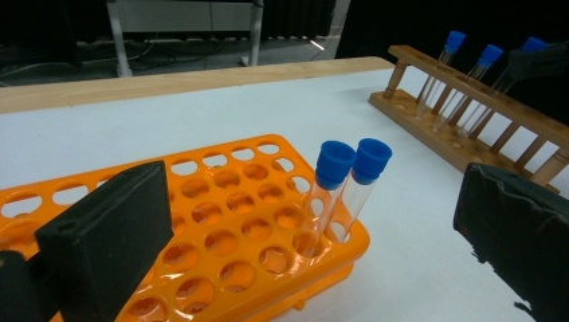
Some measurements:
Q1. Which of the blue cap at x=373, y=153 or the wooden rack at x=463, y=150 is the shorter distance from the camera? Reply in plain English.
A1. The blue cap is nearer.

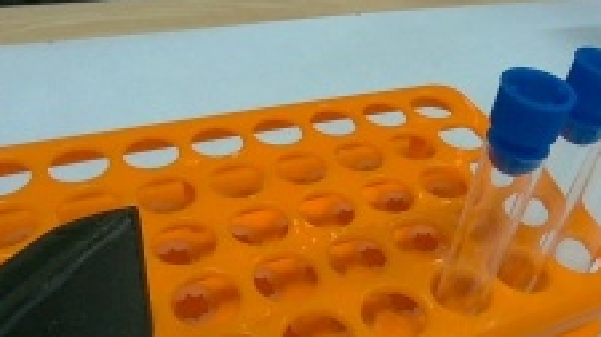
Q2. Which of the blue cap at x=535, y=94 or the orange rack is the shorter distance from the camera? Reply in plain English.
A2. The blue cap is nearer.

